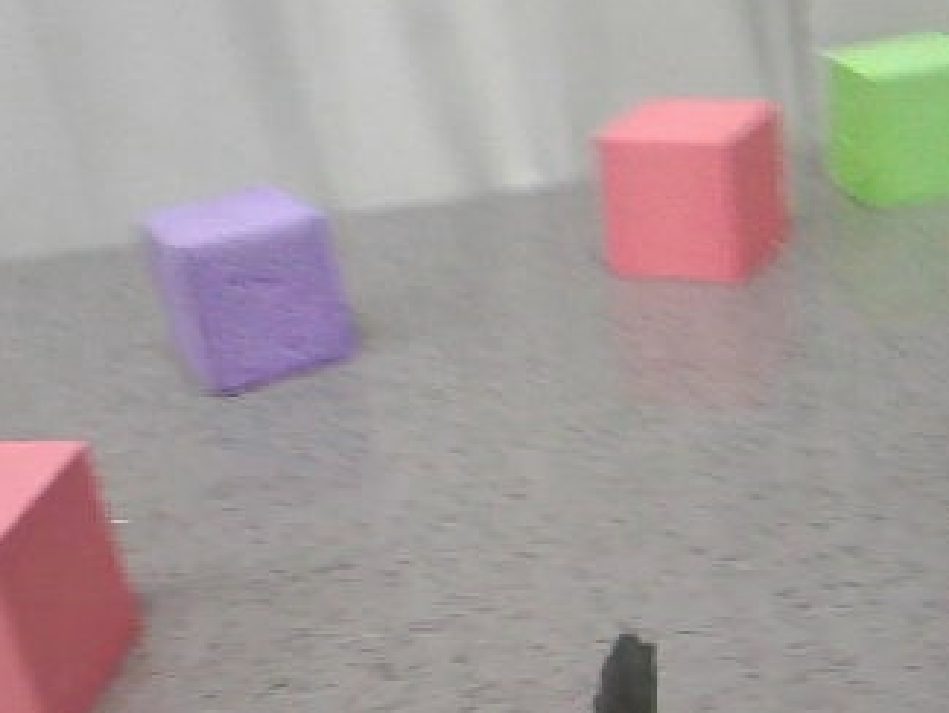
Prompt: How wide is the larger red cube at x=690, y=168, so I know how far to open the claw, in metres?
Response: About 0.080 meters, judging by the image.

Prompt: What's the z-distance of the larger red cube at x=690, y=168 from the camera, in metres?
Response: I'd estimate 0.586 meters.

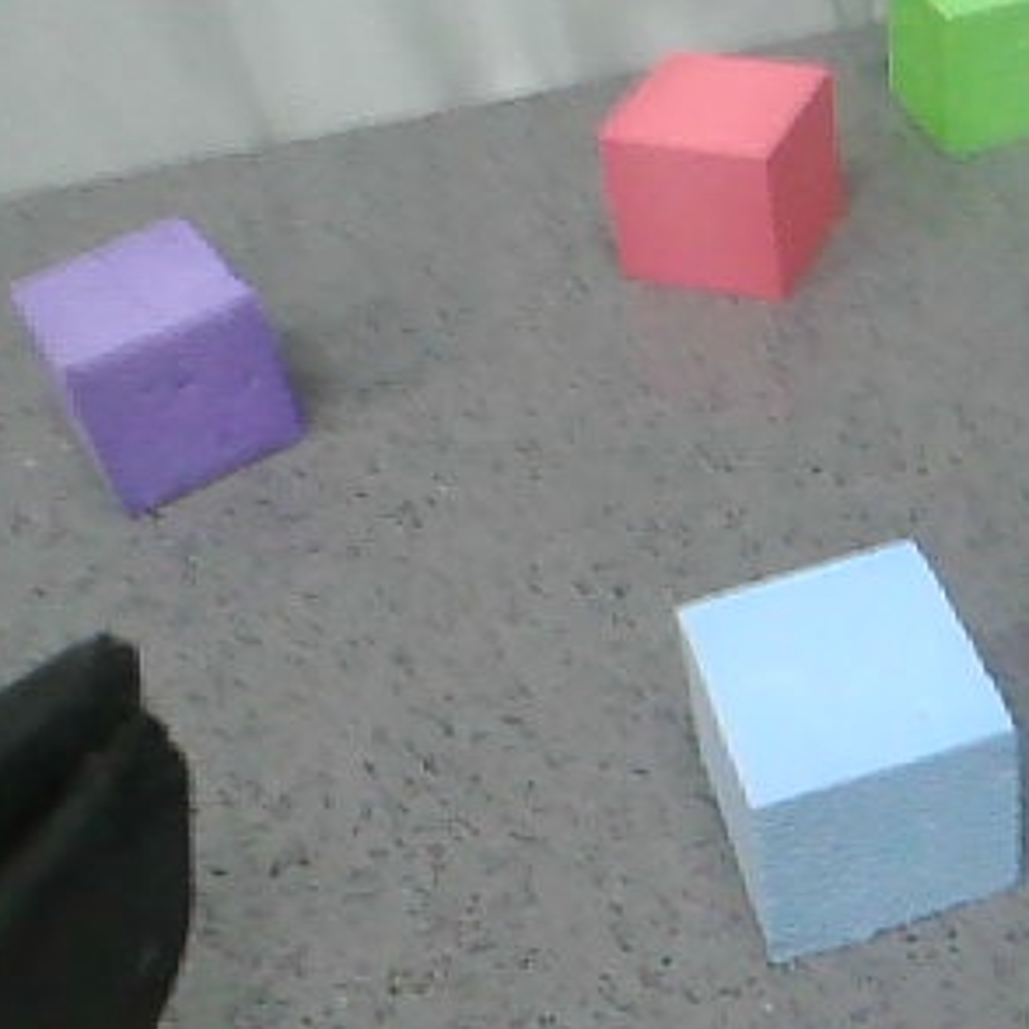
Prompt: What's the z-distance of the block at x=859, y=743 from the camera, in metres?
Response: I'd estimate 0.361 meters.

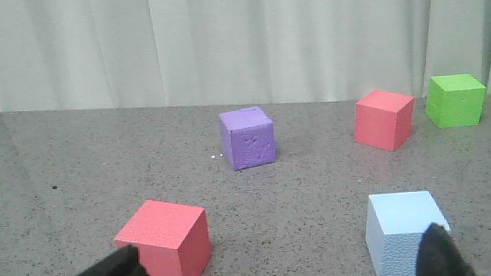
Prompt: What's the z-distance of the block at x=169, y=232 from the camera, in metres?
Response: I'd estimate 0.400 meters.

